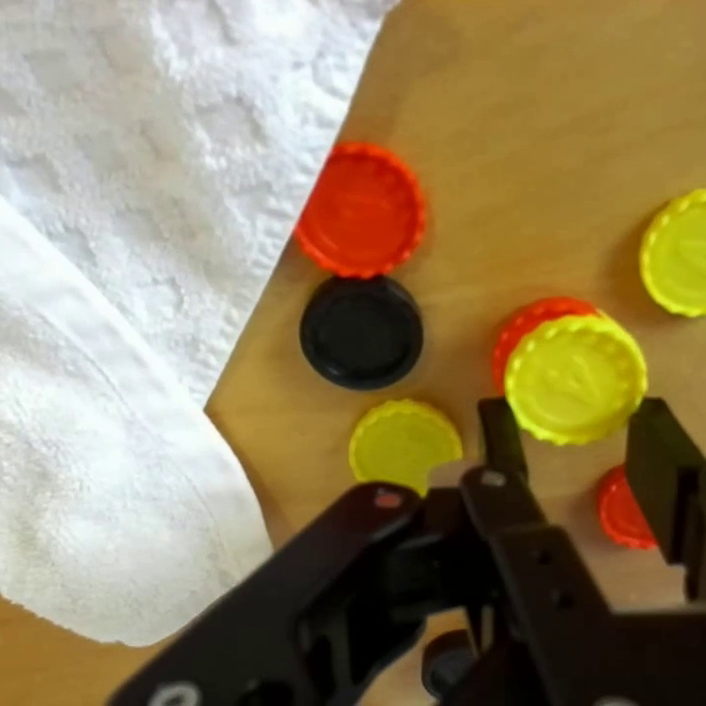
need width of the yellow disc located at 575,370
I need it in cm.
My estimate is 3.2 cm.
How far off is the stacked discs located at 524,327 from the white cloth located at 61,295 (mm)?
~109 mm
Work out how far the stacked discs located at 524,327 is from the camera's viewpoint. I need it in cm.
About 17.4 cm.
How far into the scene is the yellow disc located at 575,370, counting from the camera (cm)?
It's 16.3 cm away.
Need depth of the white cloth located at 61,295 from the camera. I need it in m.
It's 0.168 m away.
